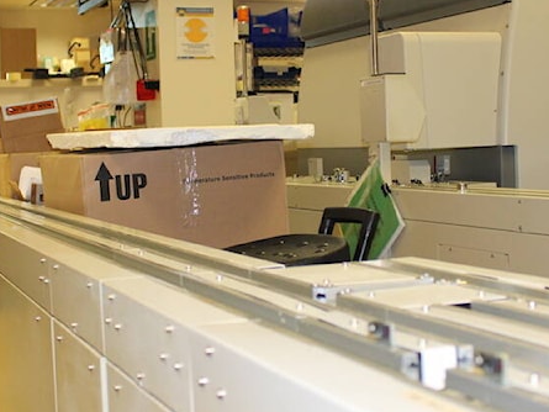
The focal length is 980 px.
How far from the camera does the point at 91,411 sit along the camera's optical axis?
100cm

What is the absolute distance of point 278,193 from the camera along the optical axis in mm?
2017

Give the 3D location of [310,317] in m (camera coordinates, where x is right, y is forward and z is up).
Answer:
(0.02, 0.67, -0.08)

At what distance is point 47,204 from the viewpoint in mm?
2067

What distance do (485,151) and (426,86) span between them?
0.27 m

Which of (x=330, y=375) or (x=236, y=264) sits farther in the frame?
(x=236, y=264)

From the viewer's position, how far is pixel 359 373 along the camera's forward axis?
55cm

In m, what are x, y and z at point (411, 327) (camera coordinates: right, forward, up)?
(0.09, 0.62, -0.08)

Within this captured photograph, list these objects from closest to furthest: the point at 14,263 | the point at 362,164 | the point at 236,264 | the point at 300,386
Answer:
the point at 300,386
the point at 236,264
the point at 14,263
the point at 362,164

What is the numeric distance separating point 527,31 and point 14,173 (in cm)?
143

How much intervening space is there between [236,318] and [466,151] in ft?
6.18

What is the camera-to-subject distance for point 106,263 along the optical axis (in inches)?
42.9

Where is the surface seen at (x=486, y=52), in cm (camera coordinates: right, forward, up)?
(52, 241, 38)

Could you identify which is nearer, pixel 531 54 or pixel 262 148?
pixel 262 148

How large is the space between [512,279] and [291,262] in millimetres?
670

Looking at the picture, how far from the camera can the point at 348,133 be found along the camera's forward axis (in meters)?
3.03

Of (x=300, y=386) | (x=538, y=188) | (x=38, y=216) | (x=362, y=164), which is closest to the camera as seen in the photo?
(x=300, y=386)

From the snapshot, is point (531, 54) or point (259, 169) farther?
point (531, 54)

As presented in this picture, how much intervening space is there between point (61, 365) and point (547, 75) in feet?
5.52

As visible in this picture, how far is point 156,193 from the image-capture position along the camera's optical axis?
1877 millimetres

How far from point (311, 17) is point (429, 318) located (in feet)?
8.97

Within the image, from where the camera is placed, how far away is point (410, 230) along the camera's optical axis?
225 centimetres

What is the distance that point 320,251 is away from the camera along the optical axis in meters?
1.58
